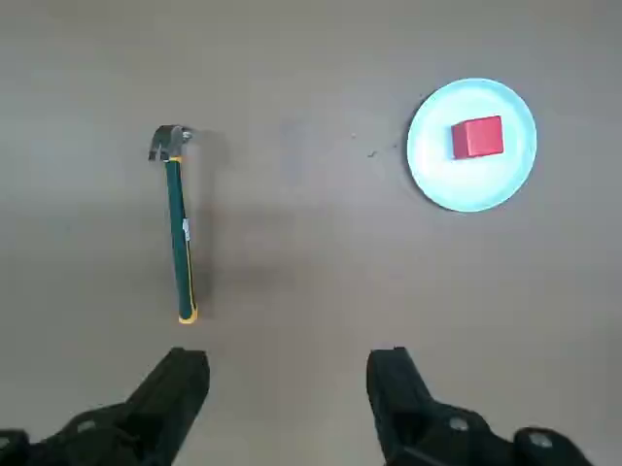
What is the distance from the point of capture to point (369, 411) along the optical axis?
60.4 centimetres

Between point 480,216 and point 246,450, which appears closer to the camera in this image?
point 480,216

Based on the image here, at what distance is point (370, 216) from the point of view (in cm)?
55.8

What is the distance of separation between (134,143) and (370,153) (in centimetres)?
33.9

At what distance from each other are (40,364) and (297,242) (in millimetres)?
449

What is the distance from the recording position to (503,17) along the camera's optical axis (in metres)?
0.520

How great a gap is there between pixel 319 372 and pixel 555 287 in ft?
1.283

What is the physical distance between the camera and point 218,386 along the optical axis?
0.592 m

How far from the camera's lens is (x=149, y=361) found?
0.584 m

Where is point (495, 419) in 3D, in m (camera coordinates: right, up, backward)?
(0.297, -0.300, -0.610)

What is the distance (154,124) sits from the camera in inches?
20.92

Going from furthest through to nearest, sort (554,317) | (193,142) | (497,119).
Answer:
1. (554,317)
2. (193,142)
3. (497,119)

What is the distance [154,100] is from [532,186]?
0.564 metres

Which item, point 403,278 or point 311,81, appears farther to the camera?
point 403,278

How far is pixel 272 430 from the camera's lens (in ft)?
1.990

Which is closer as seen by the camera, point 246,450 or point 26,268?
point 26,268

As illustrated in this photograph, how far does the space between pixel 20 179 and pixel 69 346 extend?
0.261 m

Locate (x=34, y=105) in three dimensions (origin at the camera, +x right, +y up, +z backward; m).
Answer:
(-0.394, 0.186, -0.525)

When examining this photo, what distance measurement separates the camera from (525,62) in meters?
0.531

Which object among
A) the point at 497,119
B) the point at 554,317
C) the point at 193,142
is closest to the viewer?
the point at 497,119

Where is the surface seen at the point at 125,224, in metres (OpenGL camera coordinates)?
(-0.277, 0.018, -0.552)

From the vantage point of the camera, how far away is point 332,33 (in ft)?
1.702

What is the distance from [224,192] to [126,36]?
9.84 inches
